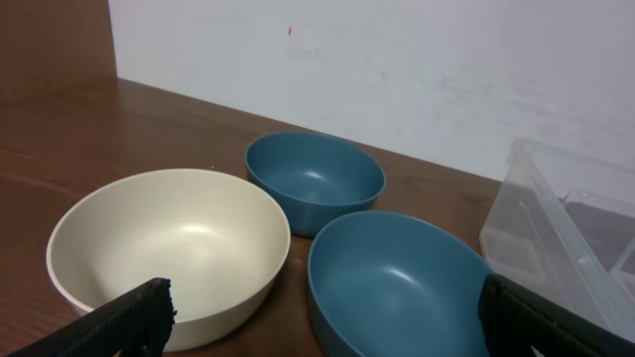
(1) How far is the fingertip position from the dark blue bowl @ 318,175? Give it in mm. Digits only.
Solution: 373
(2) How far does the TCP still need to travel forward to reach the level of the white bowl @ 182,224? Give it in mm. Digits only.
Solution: 198
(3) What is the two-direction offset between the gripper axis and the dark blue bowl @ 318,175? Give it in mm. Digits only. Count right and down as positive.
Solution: [-1, 127]
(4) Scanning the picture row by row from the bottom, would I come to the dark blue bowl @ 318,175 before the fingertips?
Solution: no
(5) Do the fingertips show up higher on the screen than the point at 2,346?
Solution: yes
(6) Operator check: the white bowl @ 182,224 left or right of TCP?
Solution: left
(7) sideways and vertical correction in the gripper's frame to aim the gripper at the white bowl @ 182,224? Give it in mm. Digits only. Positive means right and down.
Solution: [-138, 111]
